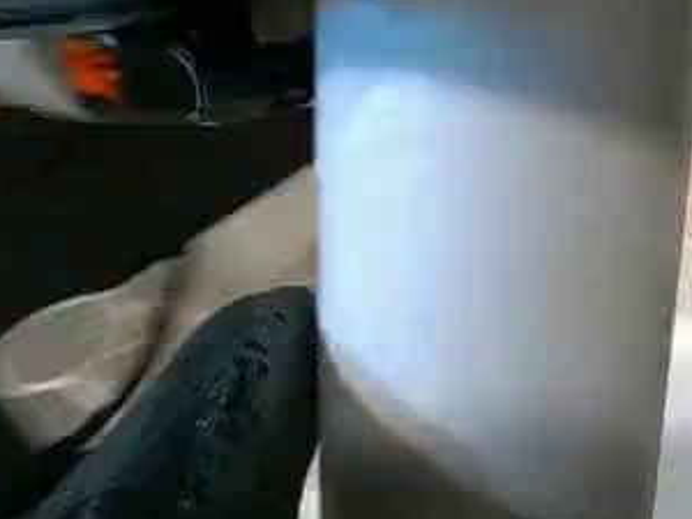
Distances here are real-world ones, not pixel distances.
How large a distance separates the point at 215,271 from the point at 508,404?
1.055 ft

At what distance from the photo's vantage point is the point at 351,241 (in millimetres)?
82

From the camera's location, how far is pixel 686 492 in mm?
255

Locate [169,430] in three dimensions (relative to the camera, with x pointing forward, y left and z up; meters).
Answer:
(0.074, 0.014, -0.013)

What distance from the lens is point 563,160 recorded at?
73mm

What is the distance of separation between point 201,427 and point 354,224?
0.02 m

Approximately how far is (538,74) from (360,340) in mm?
28

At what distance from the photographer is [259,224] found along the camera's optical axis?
39.5 centimetres

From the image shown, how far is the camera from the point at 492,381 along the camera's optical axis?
78 millimetres

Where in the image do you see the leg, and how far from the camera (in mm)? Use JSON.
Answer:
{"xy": [508, 294], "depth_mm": 76}

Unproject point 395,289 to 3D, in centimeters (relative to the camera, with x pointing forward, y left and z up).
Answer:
(8.0, -0.4, -0.3)

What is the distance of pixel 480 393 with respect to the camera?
0.08m

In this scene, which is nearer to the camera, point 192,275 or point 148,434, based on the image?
point 148,434

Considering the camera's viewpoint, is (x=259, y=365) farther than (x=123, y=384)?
No

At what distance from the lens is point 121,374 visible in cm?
39.0

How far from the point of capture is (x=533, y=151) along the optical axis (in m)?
0.07
